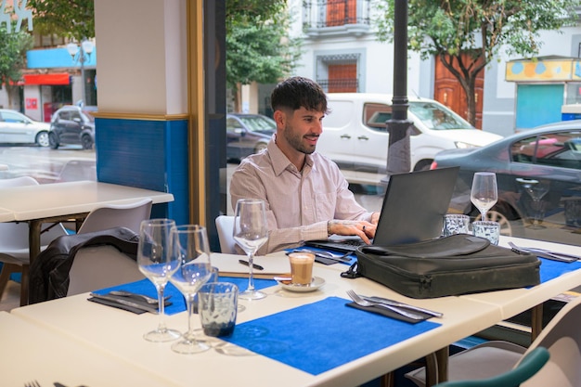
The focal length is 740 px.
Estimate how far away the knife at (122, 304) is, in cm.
205.9
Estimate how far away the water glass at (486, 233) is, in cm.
279.9
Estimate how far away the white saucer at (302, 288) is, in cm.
220.3
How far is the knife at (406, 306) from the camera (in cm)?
205.9
